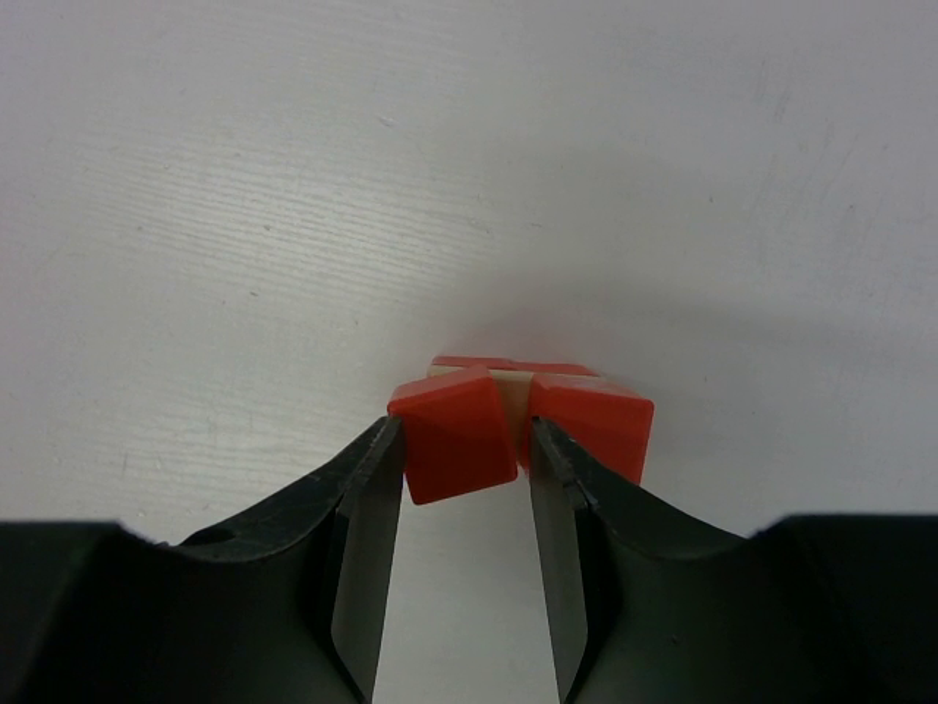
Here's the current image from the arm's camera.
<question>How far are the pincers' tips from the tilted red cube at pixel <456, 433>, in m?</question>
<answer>0.002 m</answer>
